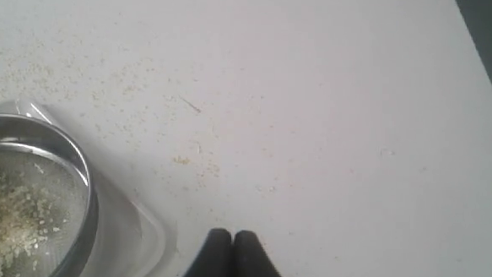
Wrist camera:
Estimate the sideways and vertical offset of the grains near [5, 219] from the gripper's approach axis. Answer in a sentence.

The sideways and vertical offset from the gripper's axis to the grains near [5, 219] is 18.5 cm left and 10.3 cm down.

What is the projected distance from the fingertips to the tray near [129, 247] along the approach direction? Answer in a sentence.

The approach depth from the fingertips to the tray near [129, 247] is about 20.4 cm.

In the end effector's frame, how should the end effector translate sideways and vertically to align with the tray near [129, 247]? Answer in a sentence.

In the end effector's frame, pointing the fingers straight at the tray near [129, 247] calls for a shift of 8.5 cm left and 13.0 cm down.

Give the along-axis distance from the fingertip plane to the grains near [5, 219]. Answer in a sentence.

Counting only the direction the gripper points, the grains near [5, 219] are ahead of the jaw tips by 20.6 cm.

